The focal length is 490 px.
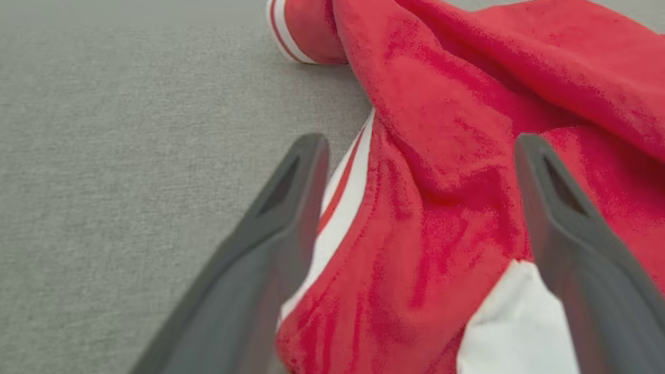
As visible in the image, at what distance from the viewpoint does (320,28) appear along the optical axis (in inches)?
9.11

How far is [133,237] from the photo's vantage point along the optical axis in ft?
0.643

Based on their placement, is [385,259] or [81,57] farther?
[81,57]

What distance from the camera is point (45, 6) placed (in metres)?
0.626

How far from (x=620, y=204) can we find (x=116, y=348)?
178 millimetres

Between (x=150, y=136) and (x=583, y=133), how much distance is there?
19.0 cm

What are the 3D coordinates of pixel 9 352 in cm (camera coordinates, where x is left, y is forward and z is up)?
(9.4, 17.0, -4.8)

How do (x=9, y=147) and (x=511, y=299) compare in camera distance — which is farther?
(x=9, y=147)

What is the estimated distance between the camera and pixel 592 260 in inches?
2.75

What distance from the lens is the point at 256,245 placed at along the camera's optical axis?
0.083 metres

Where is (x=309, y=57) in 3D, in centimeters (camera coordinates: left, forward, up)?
(1.2, 26.0, 6.9)

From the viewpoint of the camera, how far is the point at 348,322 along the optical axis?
153 mm

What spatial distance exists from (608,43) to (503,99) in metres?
0.064

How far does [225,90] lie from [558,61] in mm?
165

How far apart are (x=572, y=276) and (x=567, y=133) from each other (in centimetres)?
13.6

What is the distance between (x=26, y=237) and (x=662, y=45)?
10.68 inches

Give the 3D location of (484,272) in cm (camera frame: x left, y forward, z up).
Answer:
(-4.9, 15.7, -2.8)

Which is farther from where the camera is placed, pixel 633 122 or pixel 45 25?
pixel 45 25

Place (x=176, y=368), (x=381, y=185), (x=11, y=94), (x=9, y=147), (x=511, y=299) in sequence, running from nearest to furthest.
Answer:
(x=176, y=368), (x=511, y=299), (x=381, y=185), (x=9, y=147), (x=11, y=94)

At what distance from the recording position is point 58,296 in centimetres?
18.2

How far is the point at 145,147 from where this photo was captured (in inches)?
9.07

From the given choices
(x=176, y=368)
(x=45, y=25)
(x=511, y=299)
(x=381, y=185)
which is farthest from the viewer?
(x=45, y=25)

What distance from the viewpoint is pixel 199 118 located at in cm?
24.3
